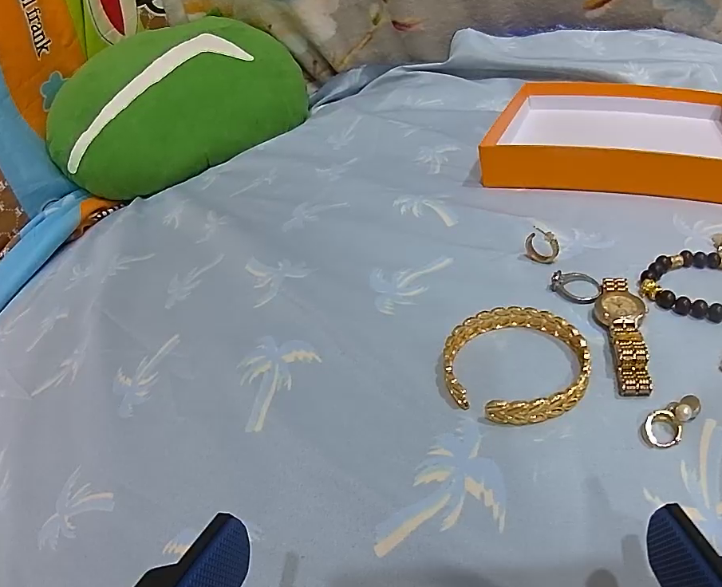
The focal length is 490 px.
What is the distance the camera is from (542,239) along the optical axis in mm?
257

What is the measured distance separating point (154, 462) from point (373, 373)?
10.5 centimetres

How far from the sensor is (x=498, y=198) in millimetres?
310

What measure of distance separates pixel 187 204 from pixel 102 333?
0.638ft

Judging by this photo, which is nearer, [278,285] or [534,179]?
[278,285]

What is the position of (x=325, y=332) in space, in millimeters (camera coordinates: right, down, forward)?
(-17, 18, 232)

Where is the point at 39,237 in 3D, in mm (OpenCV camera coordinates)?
(-384, -81, 491)

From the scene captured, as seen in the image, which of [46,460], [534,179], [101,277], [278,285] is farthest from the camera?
[101,277]

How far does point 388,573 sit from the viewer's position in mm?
128

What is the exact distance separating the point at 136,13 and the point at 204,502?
29.90 inches

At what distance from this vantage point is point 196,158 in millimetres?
562

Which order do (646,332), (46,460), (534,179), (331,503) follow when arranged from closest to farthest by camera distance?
(331,503) < (646,332) < (46,460) < (534,179)

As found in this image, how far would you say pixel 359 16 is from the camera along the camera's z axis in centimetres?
61.2

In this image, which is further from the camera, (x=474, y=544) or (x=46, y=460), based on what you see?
(x=46, y=460)

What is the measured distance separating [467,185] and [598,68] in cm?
27.8

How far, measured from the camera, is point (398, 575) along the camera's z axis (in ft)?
0.416

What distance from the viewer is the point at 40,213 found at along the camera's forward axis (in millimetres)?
521

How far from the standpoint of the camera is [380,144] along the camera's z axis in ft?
1.469

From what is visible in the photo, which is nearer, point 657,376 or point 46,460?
point 657,376

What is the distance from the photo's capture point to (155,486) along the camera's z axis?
0.593 ft

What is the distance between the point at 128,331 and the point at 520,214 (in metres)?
0.256

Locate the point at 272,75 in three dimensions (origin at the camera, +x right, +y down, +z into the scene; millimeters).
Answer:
(-127, -295, 612)

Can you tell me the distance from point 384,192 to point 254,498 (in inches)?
9.76
